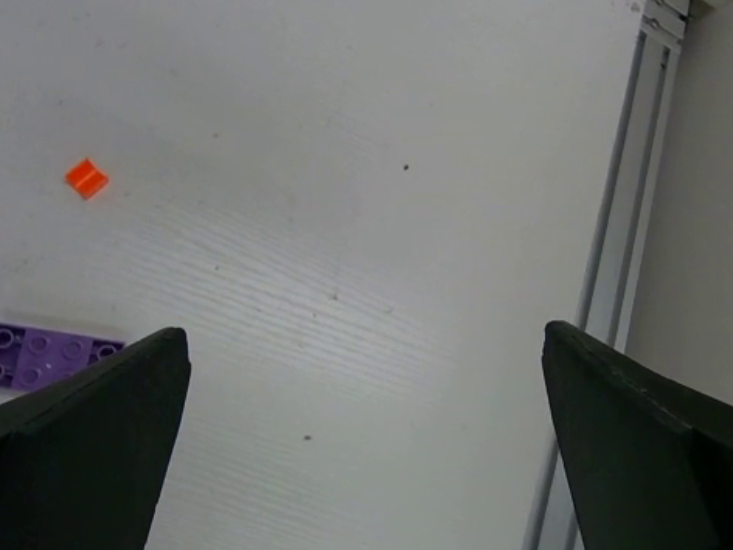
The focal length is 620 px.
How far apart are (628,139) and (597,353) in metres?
0.455

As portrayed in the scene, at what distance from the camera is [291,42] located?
409mm

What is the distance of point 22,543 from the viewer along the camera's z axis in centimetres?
8.4

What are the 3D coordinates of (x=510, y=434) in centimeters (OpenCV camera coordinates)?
(9.7, 10.7, 41.4)

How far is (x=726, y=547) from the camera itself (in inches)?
2.68

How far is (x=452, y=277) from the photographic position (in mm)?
420

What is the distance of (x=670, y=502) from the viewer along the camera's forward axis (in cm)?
8.2

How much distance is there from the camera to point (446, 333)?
0.411 m

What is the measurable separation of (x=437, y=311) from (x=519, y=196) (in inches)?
4.45

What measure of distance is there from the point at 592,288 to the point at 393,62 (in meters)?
0.226

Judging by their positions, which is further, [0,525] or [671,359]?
[671,359]

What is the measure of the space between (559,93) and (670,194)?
13.7 centimetres

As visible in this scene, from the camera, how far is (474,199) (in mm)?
437

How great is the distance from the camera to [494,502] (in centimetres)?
40.1

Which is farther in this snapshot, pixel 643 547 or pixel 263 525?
pixel 263 525

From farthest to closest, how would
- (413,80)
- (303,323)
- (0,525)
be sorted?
(413,80) → (303,323) → (0,525)

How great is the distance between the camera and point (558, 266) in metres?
0.453

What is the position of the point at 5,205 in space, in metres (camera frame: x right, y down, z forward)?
(-0.194, -0.037, 0.333)

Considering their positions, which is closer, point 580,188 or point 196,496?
point 196,496

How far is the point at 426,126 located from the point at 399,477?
23.8cm

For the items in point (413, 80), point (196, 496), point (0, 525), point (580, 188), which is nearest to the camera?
point (0, 525)

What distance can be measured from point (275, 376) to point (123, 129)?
17.0 centimetres

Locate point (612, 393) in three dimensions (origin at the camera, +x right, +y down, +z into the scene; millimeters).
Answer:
(41, 20, 102)
